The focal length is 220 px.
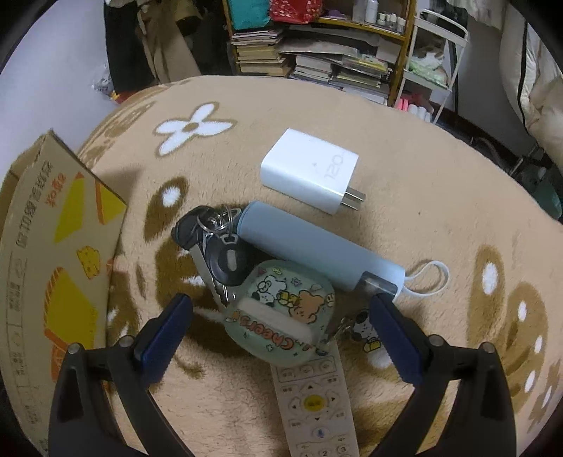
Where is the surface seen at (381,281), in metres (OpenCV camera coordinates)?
(0.057, 0.028, 0.112)

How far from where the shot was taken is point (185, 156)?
0.186m

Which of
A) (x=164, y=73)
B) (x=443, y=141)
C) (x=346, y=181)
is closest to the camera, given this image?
(x=346, y=181)

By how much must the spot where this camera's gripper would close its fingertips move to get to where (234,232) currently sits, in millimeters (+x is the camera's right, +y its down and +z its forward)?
(-32, -36, 10)

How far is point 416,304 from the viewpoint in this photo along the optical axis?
125 millimetres

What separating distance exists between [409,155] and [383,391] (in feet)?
0.680

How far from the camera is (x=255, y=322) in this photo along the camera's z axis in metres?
0.103

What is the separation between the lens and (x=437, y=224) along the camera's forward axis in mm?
148

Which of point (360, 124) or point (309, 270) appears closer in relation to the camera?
point (309, 270)

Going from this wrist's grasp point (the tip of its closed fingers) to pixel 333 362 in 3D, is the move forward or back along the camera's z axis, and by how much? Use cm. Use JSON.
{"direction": "back", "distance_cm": 2.1}

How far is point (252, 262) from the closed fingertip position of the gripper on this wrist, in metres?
0.029

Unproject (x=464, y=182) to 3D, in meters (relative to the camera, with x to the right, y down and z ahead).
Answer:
(0.196, -0.054, 0.166)

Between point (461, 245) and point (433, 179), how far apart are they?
69 millimetres

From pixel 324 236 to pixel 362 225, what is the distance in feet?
0.140

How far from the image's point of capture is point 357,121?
0.663 ft

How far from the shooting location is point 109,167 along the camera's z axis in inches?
7.76

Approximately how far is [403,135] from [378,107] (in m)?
0.056

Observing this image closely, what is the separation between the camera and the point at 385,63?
585 mm

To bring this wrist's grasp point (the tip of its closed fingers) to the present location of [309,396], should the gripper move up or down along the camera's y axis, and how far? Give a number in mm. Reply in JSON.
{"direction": "down", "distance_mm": 60}

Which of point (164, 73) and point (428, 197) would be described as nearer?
point (428, 197)

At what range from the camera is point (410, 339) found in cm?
6.7

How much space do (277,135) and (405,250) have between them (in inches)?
5.91

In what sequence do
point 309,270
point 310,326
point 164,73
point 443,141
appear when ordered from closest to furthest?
point 310,326, point 309,270, point 443,141, point 164,73

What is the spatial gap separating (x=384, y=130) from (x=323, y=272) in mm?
175

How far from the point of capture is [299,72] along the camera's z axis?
725mm

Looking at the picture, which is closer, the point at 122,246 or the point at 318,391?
the point at 318,391

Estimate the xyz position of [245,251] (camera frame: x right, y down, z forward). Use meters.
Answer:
(-0.023, 0.012, 0.140)
